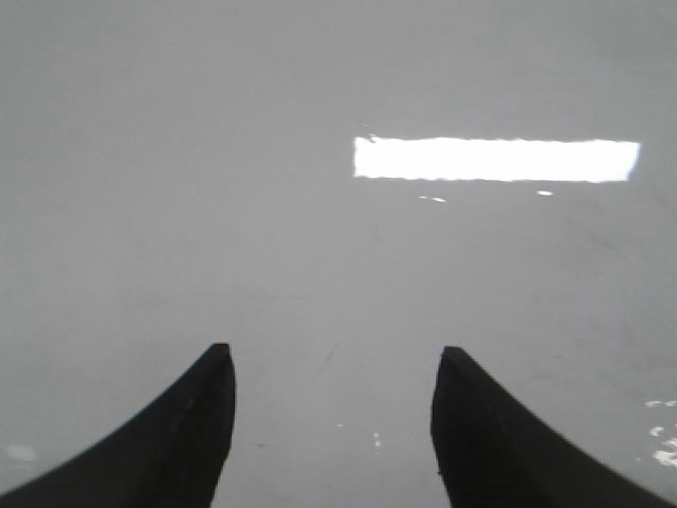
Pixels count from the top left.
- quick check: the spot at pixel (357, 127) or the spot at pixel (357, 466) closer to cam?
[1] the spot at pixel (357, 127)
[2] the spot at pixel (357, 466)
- [2]
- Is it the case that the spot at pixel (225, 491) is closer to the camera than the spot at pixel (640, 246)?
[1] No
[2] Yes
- [2]
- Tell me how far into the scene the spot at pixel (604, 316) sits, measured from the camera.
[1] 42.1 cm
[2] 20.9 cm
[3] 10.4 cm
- [2]
